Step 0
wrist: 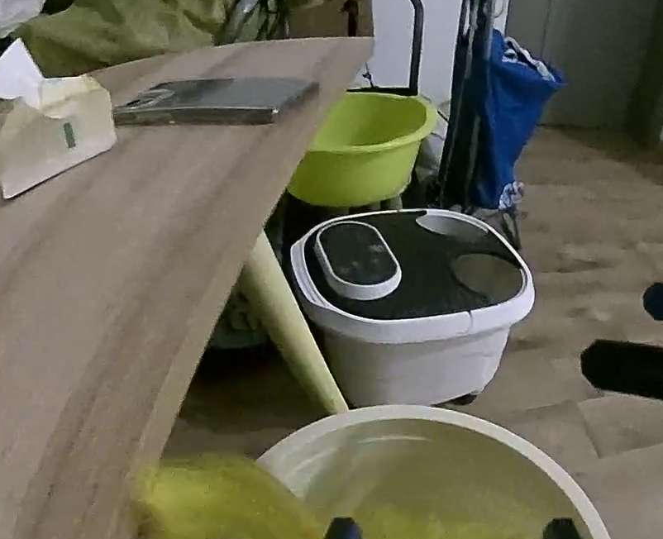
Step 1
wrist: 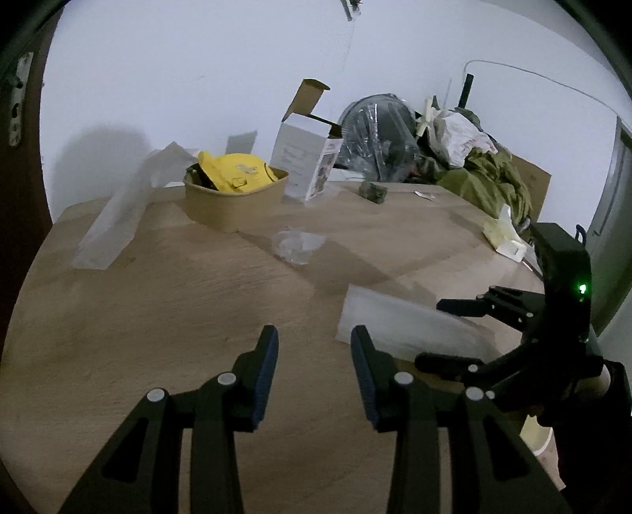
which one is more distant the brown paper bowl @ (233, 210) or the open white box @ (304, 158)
the open white box

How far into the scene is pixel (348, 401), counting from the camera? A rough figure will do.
6 inches

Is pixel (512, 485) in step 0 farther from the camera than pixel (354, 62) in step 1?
no

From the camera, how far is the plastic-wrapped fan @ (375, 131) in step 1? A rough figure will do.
30 inches

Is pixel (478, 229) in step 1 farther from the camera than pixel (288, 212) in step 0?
no

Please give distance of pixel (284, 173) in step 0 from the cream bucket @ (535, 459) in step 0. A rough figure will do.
9 inches

